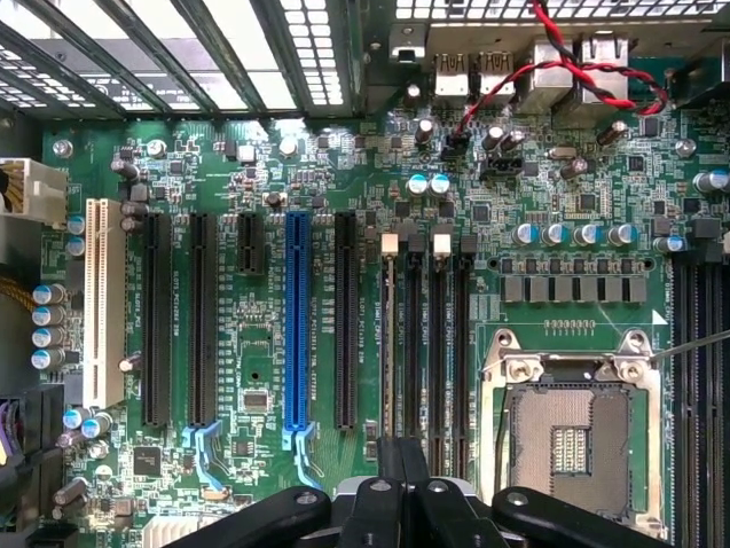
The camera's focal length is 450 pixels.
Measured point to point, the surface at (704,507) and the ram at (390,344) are 6 inches apart.
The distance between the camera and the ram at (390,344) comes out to 8 inches.
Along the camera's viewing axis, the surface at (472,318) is 8 inches out.
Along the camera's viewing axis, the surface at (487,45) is 7 inches out.
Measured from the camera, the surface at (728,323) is 7 inches away.
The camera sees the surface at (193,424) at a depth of 7 inches.
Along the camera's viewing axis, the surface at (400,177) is 8 inches out.
